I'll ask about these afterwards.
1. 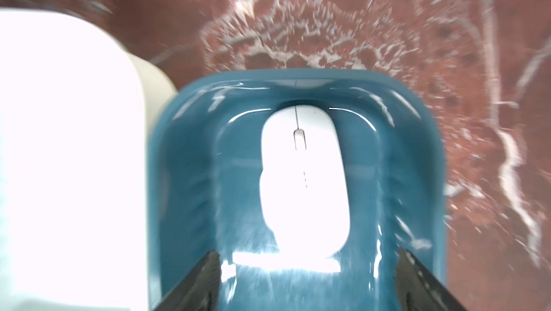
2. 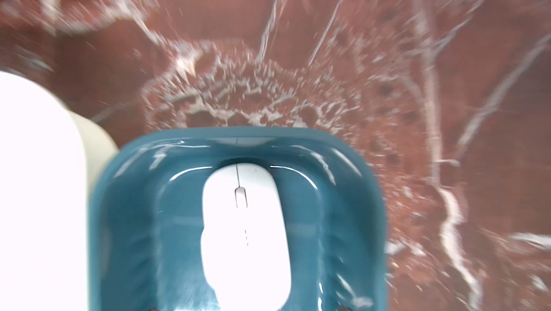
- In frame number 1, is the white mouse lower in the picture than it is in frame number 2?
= no
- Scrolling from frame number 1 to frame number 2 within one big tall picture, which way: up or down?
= up
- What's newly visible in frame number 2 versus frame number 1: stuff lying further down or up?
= up
